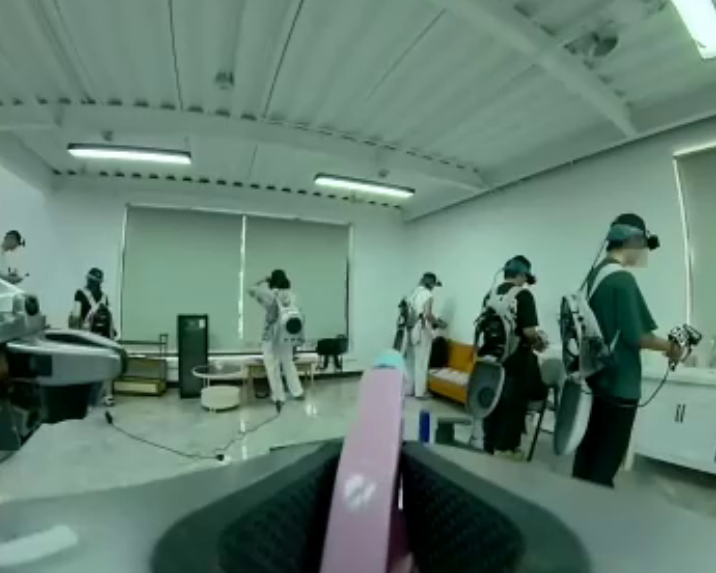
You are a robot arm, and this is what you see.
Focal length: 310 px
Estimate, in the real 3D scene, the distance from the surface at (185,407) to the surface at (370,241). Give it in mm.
3979 mm
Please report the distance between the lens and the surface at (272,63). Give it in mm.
2007 mm
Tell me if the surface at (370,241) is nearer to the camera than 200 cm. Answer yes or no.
No
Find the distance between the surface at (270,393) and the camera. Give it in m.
4.294 m
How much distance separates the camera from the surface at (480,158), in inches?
138.8 in
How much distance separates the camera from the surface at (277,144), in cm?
287.4 cm
